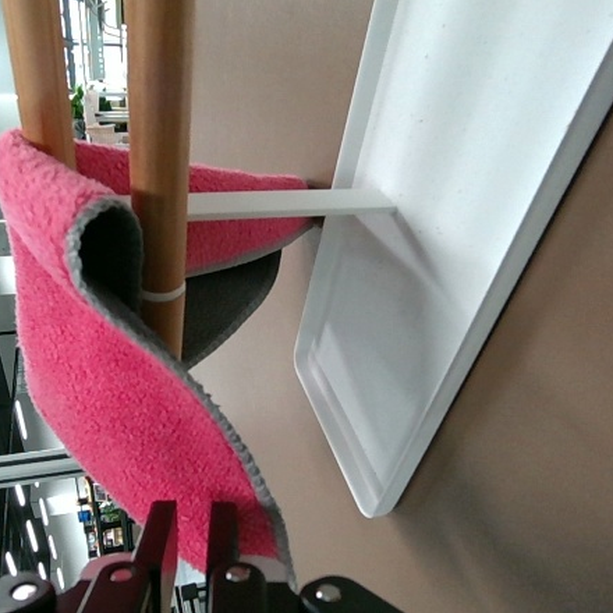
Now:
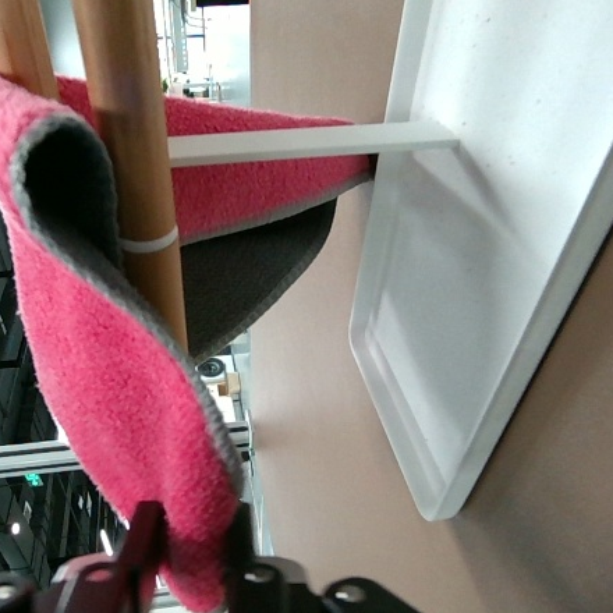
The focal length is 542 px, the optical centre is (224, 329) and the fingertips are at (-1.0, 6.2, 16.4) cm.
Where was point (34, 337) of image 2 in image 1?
[41, 367]
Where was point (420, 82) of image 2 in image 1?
[363, 156]
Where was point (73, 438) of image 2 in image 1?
[81, 455]
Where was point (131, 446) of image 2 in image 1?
[140, 458]
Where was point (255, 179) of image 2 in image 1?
[226, 230]
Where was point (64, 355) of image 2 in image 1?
[78, 381]
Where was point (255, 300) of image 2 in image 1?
[217, 331]
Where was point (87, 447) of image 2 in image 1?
[96, 463]
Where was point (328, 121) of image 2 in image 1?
[284, 181]
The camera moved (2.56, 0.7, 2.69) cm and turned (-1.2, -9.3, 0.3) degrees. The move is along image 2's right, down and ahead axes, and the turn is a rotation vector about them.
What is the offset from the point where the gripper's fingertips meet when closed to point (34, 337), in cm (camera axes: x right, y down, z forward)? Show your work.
In image 1: (41, 367)
Lens distortion: small
With the camera's turn undone = (41, 367) rotated by (1.2, 9.3, -0.3) degrees = (135, 355)
Parallax in x = 135 - 34 = 101 px
Pixels from centre = 135 - 224 = -89 px
Depth = (focal length * move right - pixels from centre * move ahead) / parallax = (542 * 2.56 - (-89) * 2.69) / 101 = (1387.52 - (-239.41)) / 101 = 1626.93 / 101 = 16.1 cm
Right of the camera = (x - centre x) * depth / focal length = (34 - 224) * 16.1 / 542 = -5.6 cm
Down from the camera = (y - centre y) * depth / focal length = (337 - 329) * 16.1 / 542 = 0.2 cm
Offset = (right, down, depth) - fingertips = (-5.6, 0.2, 16.1) - (-1.0, 6.2, 16.4) = (-4.6, -6.0, -0.3) cm
Between the fingers? no
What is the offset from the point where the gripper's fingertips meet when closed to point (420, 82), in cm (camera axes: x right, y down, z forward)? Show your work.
In image 1: (363, 156)
Lens distortion: small
With the camera's turn undone = (363, 156) rotated by (1.2, 9.3, -0.3) degrees = (462, 132)
Parallax in y = 132 - 82 = 50 px
Pixels from centre = 132 - 329 = -197 px
Depth = (focal length * move down - pixels from centre * move ahead) / parallax = (542 * 0.7 - (-197) * 2.69) / 50 = (379.4 - (-529.93)) / 50 = 909.33 / 50 = 18.2 cm
Right of the camera = (x - centre x) * depth / focal length = (420 - 224) * 18.2 / 542 = 6.6 cm
Down from the camera = (y - centre y) * depth / focal length = (82 - 329) * 18.2 / 542 = -8.3 cm
Offset = (right, down, depth) - fingertips = (6.6, -8.3, 18.2) - (-1.0, 6.2, 16.4) = (7.6, -14.5, 1.8) cm
Between the fingers? no
